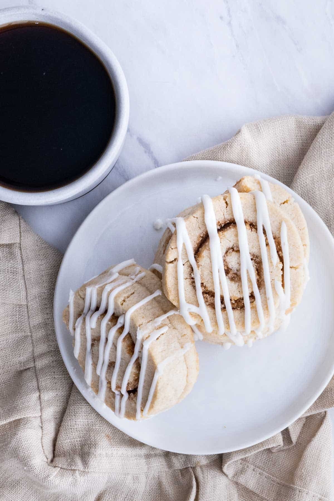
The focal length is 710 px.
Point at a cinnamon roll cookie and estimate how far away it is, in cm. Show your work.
Location: (235, 265)
Edge pixels: (211, 342), (257, 180)
Apparent span = sqrt((257 - 211)**2 + (342 - 180)**2) = 168 px
Physical span ~ 8.7 cm
Depth = focal length * physical span / apparent span = 710 * 8.7 / 168 = 36.8 cm
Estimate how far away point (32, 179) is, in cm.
38.1
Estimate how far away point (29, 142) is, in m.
0.374
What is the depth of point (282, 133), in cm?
43.0
